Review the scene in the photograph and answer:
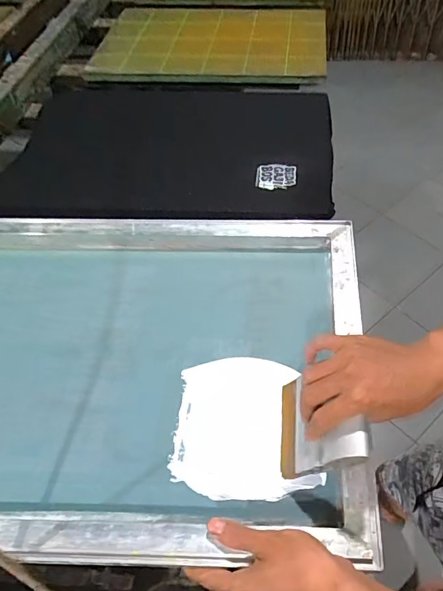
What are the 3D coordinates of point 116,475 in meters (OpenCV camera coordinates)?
(-0.108, 0.200, 0.474)

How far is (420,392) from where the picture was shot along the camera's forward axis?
351 millimetres

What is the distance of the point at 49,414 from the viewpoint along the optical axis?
0.534 metres

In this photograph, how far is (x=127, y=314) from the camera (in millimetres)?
617

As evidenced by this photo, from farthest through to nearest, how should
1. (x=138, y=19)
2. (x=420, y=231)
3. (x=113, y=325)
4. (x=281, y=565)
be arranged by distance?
1. (x=420, y=231)
2. (x=138, y=19)
3. (x=113, y=325)
4. (x=281, y=565)

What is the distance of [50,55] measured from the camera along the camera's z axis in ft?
3.677

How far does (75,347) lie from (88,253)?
0.549 ft

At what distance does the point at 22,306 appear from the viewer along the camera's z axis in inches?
25.66

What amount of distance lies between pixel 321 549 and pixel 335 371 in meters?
0.156

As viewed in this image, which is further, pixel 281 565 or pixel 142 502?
pixel 142 502

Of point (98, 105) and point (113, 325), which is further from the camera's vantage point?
point (98, 105)

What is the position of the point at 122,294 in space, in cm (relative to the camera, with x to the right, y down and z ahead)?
(-13.4, 0.3, 63.8)

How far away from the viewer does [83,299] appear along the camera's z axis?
64.4 centimetres

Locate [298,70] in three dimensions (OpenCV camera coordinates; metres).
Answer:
(0.220, -0.597, 1.113)

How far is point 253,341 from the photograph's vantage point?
21.87 inches

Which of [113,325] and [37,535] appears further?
[113,325]

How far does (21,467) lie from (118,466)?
0.108 metres

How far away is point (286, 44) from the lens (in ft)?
3.708

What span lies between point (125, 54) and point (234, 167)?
1.315 ft

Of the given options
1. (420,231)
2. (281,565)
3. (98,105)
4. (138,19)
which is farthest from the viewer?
(420,231)

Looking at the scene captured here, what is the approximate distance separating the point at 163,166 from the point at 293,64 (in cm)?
44.4

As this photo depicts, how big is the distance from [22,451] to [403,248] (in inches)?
66.79

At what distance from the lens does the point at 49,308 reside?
0.644 m
